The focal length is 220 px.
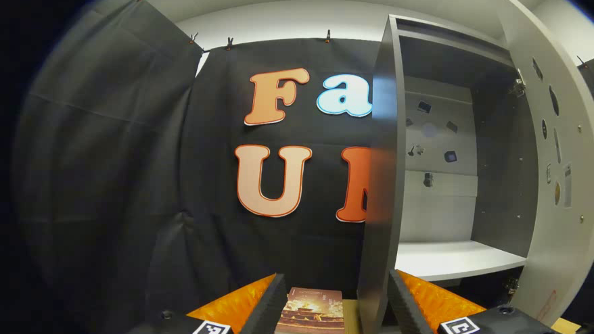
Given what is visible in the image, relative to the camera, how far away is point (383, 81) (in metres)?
0.448

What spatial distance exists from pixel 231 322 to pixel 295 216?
0.697 meters

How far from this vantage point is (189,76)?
36.51 inches

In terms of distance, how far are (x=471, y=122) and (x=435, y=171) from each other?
0.253 m

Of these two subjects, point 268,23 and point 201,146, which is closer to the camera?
point 201,146

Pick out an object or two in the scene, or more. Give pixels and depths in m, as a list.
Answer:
- cabinet [442, 155]: 0.546 m

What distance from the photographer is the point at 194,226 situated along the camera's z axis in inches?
31.81

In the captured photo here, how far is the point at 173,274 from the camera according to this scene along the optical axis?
67.6 cm

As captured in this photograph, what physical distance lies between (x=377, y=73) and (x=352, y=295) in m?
0.885

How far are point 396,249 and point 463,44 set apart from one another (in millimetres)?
581

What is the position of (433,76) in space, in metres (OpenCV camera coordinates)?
(0.429, -0.351, 0.546)

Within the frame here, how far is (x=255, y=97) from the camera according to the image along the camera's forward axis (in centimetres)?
89.8

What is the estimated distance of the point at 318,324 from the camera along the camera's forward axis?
15.30 inches

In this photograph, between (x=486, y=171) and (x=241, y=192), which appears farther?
(x=241, y=192)

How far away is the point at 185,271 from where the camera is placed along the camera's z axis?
0.729 meters

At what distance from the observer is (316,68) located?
888 millimetres

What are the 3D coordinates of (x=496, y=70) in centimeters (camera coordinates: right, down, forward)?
(54.2, -33.5, 35.5)
